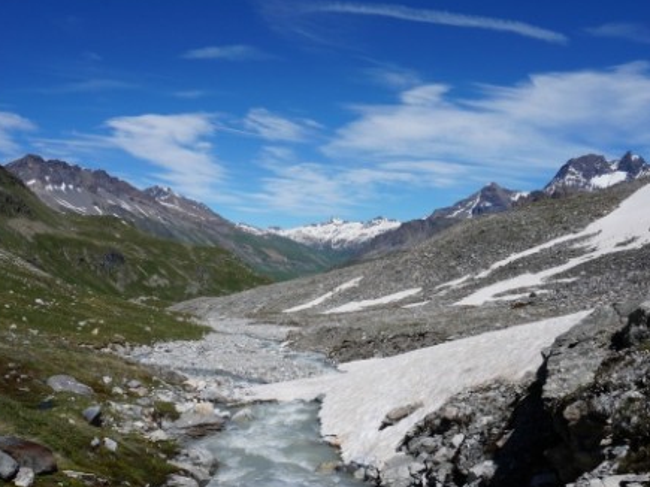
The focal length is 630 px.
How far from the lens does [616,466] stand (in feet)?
54.8

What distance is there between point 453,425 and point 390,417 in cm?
488

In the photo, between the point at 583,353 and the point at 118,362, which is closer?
the point at 583,353

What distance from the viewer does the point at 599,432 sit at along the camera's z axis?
18925 millimetres

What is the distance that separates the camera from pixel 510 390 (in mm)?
29032

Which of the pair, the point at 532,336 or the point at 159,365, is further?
the point at 159,365

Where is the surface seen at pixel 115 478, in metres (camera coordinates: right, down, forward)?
(-7.65, 8.62, 22.58)

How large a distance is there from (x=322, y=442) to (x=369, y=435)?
10.7ft

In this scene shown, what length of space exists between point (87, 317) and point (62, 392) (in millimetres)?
44484

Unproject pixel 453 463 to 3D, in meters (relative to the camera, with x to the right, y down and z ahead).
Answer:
(5.46, 9.37, 26.07)

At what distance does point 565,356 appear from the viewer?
2553 centimetres

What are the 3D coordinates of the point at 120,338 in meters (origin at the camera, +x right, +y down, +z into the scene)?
(-22.37, 10.44, 68.37)

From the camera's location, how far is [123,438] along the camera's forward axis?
2734 cm

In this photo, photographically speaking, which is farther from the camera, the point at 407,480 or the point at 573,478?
the point at 407,480

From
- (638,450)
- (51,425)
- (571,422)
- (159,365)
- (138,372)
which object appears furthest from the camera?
(159,365)

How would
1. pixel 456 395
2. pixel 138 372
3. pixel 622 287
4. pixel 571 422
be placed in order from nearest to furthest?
pixel 571 422 → pixel 456 395 → pixel 138 372 → pixel 622 287

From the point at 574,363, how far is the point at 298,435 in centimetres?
1774

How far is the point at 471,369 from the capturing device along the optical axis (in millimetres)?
33647

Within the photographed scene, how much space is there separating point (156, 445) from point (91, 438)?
4556 millimetres

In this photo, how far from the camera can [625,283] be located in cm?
7388

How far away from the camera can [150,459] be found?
85.2 ft

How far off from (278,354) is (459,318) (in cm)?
2134

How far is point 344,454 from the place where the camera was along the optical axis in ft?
104
